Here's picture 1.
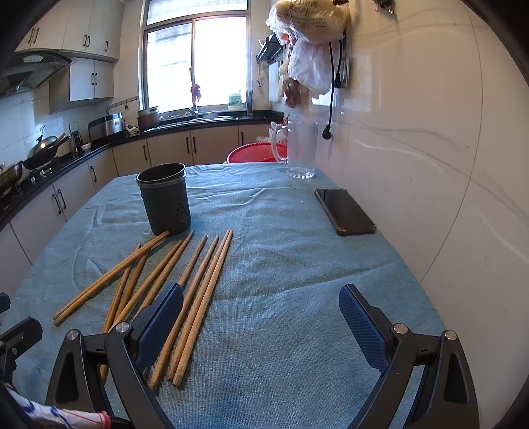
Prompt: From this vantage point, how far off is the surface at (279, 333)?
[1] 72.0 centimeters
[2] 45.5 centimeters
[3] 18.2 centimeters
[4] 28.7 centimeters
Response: [3] 18.2 centimeters

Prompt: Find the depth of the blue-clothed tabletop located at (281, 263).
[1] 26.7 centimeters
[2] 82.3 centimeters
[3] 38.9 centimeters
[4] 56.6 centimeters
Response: [1] 26.7 centimeters

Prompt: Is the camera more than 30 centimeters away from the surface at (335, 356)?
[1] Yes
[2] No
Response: [2] No

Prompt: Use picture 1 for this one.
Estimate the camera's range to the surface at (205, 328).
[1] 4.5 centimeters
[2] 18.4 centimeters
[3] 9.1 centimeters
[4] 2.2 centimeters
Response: [2] 18.4 centimeters

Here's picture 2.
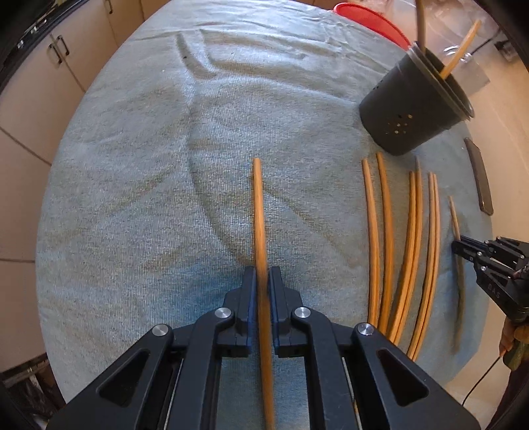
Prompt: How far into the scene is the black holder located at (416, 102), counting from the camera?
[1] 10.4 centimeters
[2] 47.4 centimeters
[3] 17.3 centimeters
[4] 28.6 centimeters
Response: [1] 10.4 centimeters

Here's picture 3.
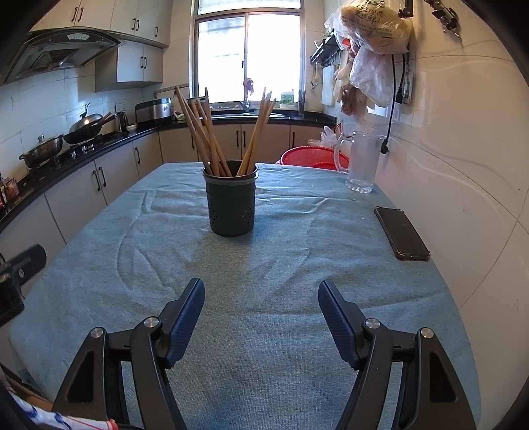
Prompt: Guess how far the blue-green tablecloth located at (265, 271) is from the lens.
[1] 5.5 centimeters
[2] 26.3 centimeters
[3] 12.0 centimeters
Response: [2] 26.3 centimeters

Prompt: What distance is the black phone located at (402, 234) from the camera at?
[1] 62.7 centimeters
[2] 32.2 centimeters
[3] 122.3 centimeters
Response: [2] 32.2 centimeters

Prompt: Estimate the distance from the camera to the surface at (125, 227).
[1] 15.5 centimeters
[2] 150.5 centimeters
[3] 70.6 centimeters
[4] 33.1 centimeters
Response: [4] 33.1 centimeters

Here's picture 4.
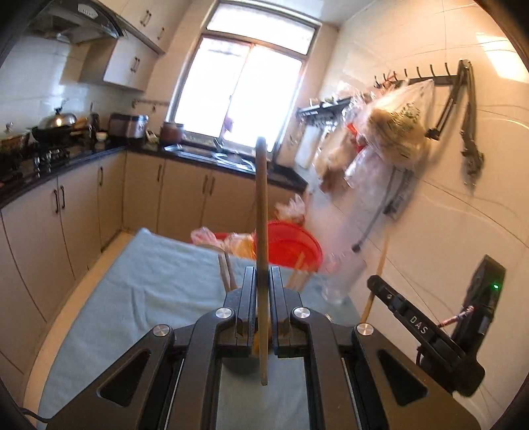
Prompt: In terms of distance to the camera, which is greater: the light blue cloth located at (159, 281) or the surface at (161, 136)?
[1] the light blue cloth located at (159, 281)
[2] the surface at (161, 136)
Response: [2] the surface at (161, 136)

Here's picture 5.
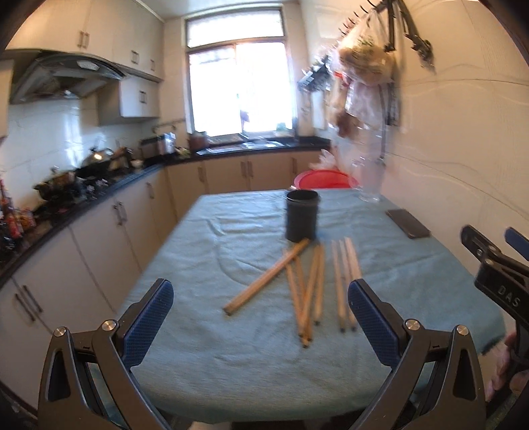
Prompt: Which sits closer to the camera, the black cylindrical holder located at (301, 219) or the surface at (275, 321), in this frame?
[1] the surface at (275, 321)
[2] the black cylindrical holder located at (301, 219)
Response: [1] the surface at (275, 321)

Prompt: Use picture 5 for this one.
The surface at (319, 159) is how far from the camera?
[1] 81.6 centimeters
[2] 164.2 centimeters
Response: [2] 164.2 centimeters

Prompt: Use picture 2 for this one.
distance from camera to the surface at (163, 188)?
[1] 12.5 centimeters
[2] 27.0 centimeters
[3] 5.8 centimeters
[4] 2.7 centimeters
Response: [1] 12.5 centimeters

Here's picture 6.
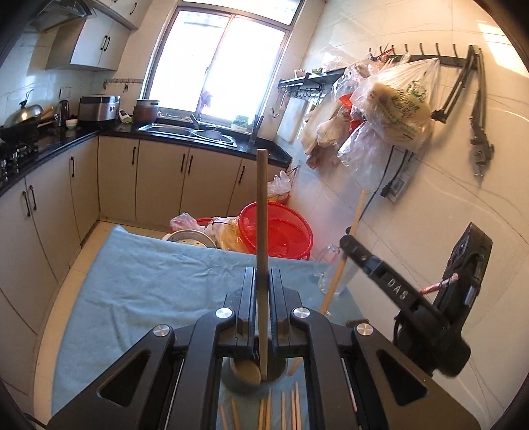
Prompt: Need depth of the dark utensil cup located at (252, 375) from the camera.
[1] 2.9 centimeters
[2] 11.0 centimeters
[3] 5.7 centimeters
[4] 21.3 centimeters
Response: [4] 21.3 centimeters

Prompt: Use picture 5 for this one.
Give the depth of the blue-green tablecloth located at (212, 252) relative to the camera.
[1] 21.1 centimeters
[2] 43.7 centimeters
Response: [2] 43.7 centimeters

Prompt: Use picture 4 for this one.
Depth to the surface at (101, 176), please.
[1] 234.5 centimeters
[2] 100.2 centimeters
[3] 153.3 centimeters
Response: [2] 100.2 centimeters

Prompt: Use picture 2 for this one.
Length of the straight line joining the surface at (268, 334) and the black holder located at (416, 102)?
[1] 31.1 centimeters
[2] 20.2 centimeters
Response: [2] 20.2 centimeters

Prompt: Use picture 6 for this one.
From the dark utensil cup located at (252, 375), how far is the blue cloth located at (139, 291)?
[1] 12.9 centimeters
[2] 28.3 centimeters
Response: [2] 28.3 centimeters

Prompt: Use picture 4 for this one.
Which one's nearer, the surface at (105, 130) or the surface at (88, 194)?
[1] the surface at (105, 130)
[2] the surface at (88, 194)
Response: [2] the surface at (88, 194)

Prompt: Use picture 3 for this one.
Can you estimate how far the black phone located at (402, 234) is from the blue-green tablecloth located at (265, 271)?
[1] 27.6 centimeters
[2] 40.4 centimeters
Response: [1] 27.6 centimeters

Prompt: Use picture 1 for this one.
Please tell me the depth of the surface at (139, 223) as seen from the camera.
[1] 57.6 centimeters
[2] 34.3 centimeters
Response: [2] 34.3 centimeters

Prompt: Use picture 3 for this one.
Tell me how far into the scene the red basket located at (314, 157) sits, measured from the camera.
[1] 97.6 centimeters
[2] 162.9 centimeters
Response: [1] 97.6 centimeters

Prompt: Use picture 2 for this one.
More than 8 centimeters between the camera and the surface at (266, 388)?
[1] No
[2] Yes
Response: [2] Yes

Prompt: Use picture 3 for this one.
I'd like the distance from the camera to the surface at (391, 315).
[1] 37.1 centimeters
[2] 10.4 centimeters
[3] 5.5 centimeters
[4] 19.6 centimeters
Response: [4] 19.6 centimeters

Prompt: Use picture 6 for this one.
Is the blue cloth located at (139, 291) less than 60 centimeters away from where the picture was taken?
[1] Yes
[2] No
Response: [1] Yes

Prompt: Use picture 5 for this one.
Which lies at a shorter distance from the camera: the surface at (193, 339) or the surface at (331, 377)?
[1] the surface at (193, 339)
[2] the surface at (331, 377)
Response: [2] the surface at (331, 377)

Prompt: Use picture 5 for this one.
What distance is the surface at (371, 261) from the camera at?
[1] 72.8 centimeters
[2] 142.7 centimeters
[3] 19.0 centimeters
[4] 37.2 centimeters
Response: [4] 37.2 centimeters

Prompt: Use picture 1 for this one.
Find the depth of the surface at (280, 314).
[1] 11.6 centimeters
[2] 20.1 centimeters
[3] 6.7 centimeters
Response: [2] 20.1 centimeters

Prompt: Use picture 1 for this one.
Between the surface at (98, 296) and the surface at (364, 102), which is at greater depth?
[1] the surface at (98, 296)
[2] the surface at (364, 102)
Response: [2] the surface at (364, 102)

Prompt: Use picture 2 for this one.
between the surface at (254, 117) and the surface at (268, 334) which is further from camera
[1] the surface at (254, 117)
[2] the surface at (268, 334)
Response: [1] the surface at (254, 117)

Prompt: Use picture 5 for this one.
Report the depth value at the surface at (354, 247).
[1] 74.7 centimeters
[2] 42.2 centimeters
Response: [2] 42.2 centimeters

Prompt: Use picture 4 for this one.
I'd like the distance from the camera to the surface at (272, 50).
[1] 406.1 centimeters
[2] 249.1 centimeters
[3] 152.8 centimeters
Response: [3] 152.8 centimeters

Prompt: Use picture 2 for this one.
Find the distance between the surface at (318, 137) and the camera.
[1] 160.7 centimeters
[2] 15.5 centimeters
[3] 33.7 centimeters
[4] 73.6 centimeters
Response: [2] 15.5 centimeters

